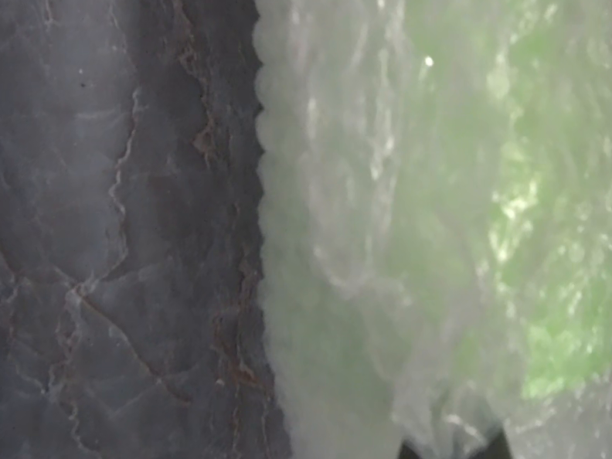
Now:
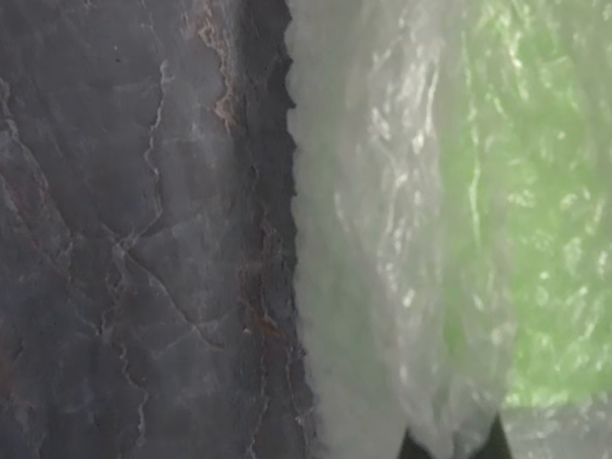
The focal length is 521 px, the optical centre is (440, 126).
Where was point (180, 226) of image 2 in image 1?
[148, 269]
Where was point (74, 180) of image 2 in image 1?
[23, 218]
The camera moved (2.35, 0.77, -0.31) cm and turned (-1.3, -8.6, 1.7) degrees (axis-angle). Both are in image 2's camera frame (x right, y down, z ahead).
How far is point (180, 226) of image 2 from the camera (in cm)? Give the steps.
Match in image 1: (148, 269)
Lens distortion: small, but non-square pixels can throw off triangulation
Estimated depth ~ 17.1 cm
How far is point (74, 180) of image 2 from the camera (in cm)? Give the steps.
Match in image 1: (23, 218)
Lens distortion: small
Without the rotation = (23, 218) rotated by (1.3, 8.6, -1.7) degrees = (142, 207)
Parallax in x = 142 - 74 = 68 px
Pixels from centre = 142 - 440 = -298 px
Depth = (focal length * move right - pixels from centre * move ahead) / parallax = (521 * 2.35 - (-298) * (-0.31)) / 68 = (1224.35 - 92.38) / 68 = 1131.97 / 68 = 16.6 cm
